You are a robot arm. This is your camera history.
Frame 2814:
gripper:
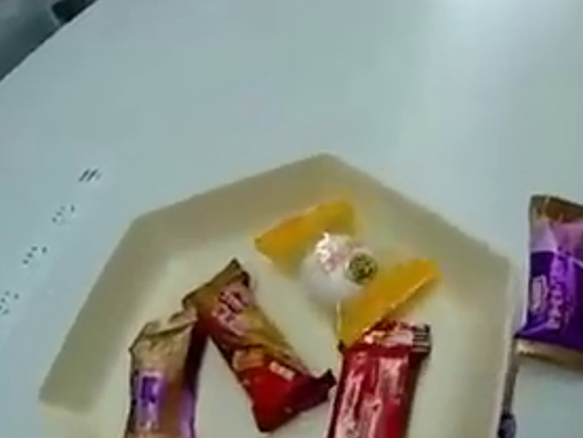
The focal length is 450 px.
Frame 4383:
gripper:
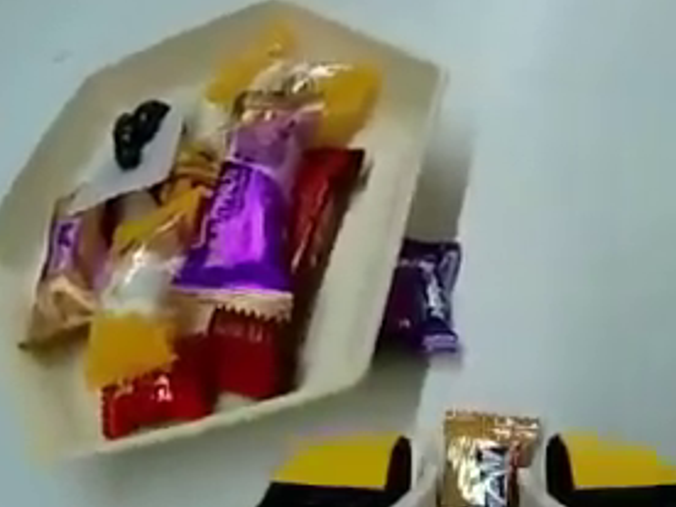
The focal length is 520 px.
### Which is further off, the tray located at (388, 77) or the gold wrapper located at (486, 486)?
the tray

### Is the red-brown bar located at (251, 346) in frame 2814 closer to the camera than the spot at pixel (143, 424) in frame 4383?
nope

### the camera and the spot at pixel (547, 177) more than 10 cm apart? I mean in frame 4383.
yep

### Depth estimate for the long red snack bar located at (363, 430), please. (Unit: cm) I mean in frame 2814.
14.3 cm

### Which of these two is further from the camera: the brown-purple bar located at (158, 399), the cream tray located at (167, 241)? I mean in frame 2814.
the cream tray

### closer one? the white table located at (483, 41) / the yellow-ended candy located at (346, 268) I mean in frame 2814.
the yellow-ended candy

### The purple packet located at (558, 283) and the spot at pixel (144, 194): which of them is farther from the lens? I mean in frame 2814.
the spot at pixel (144, 194)

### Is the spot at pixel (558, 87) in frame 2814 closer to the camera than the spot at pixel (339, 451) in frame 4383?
nope

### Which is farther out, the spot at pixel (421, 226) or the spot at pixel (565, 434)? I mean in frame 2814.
the spot at pixel (421, 226)

